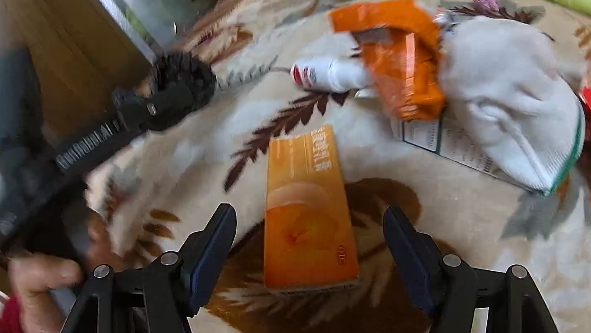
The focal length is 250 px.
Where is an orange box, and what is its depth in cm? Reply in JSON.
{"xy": [308, 211], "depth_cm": 13.6}
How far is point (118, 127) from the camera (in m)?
0.10
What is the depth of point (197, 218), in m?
0.18
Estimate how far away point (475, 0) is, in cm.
22.3
